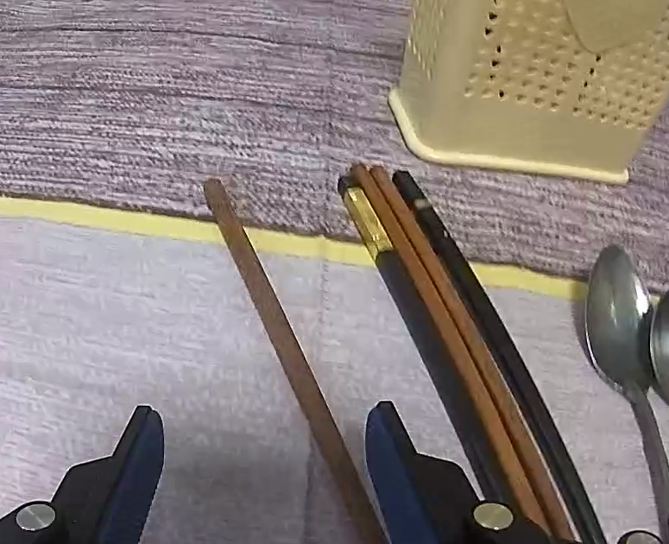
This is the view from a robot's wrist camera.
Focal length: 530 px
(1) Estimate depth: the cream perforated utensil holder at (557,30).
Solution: 188 mm
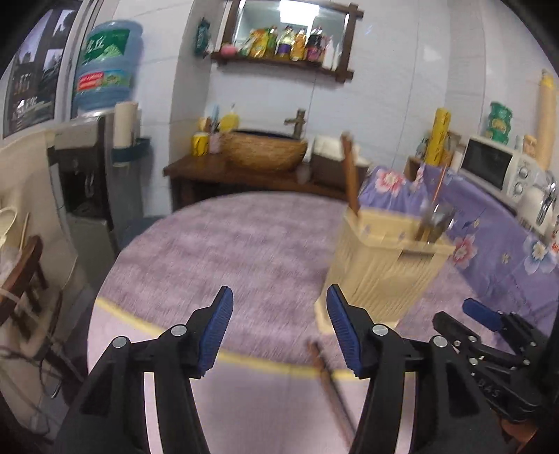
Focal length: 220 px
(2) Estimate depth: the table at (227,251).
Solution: 380 mm
